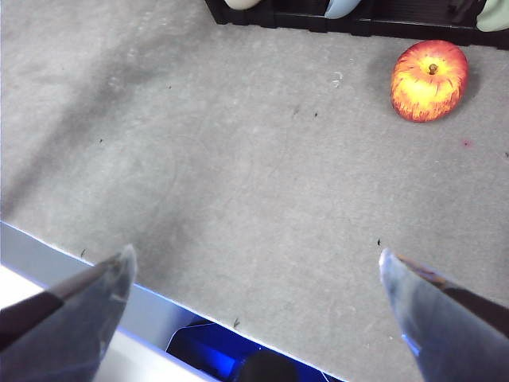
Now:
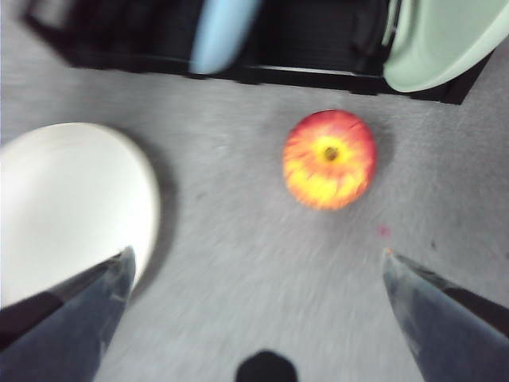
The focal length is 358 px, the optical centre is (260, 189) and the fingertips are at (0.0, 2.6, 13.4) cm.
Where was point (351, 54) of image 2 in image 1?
[449, 14]
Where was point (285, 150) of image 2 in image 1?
[396, 66]
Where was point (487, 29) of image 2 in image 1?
out of view
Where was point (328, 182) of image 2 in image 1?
[430, 86]
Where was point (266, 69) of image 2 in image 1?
[377, 22]
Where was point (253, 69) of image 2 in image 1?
[367, 22]
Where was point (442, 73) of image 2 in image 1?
out of view
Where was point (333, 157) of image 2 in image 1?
[435, 70]
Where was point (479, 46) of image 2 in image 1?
out of view
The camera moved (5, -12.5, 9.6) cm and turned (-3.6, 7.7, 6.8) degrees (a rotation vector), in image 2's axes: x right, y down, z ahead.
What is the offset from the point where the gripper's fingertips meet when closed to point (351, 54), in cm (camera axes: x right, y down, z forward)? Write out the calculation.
In image 1: (449, 14)
Lens distortion: small
With the camera's turn undone = (449, 14) rotated by (3.6, -7.7, -6.8) degrees = (374, -22)
Disparity in y = -22 − 54 = -76 px
Pixels from centre = -22 − 189 = -211 px
Depth = (focal length × move down − pixels from centre × move ahead) ÷ disparity = (358 × (-12.5) − (-211) × 9.6) ÷ (-76) = (-4475 − (-2025.6)) ÷ (-76) = -2449.4 ÷ (-76) = 32.2 cm
Right of the camera = (x − centre x) × depth ÷ focal length = (351 − 260) × 32.2 ÷ 358 = 8.2 cm
Down from the camera = (y − centre y) × depth ÷ focal length = (54 − 189) × 32.2 ÷ 358 = -12.1 cm
From the fingertips = (right, down, depth) − fingertips = (8.2, -12.1, 32.2) − (0.0, 2.6, 13.4) = (8.2, -14.7, 18.8) cm
Is that point where the fingertips would close? no
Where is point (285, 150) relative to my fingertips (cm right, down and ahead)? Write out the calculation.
In image 1: (396, 66)
Lens distortion: small
With the camera's turn undone = (396, 66) rotated by (3.6, -7.7, -6.8) degrees = (330, 33)
Disparity in y = 33 − 150 = -117 px
Pixels from centre = 33 − 189 = -156 px
Depth = (focal length × move down − pixels from centre × move ahead) ÷ disparity = (358 × (-12.5) − (-156) × 9.6) ÷ (-117) = (-4475 − (-1497.6)) ÷ (-117) = -2977.4 ÷ (-117) = 25.4 cm
Right of the camera = (x − centre x) × depth ÷ focal length = (285 − 260) × 25.4 ÷ 358 = 1.8 cm
Down from the camera = (y − centre y) × depth ÷ focal length = (150 − 189) × 25.4 ÷ 358 = -2.8 cm
From the fingertips = (right, down, depth) − fingertips = (1.8, -2.8, 25.4) − (0.0, 2.6, 13.4) = (1.8, -5.4, 12.0) cm
Is that point where the fingertips would close? no
